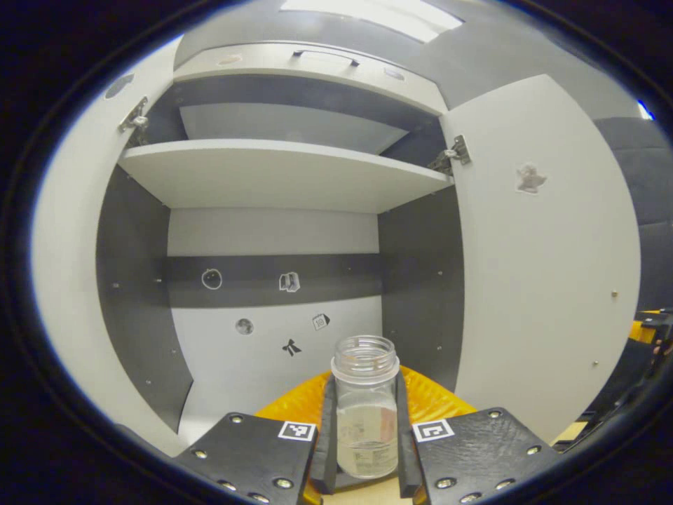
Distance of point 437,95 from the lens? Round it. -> ~34 cm
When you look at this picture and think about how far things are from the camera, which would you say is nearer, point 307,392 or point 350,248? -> point 307,392
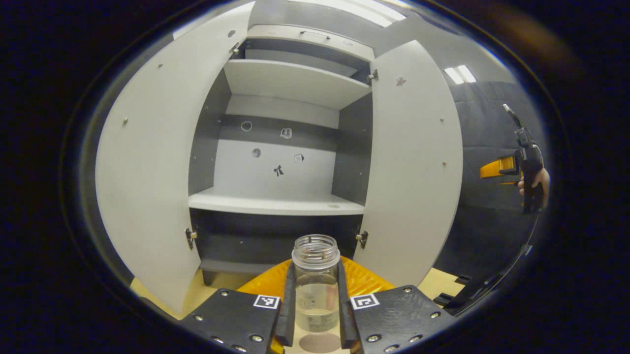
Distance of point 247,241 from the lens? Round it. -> ~50 cm
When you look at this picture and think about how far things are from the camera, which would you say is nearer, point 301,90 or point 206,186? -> point 206,186
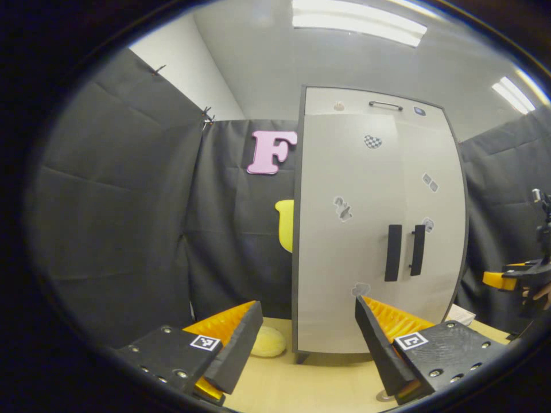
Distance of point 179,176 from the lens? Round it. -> ~97 cm
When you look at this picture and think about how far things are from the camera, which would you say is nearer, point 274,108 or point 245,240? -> point 245,240
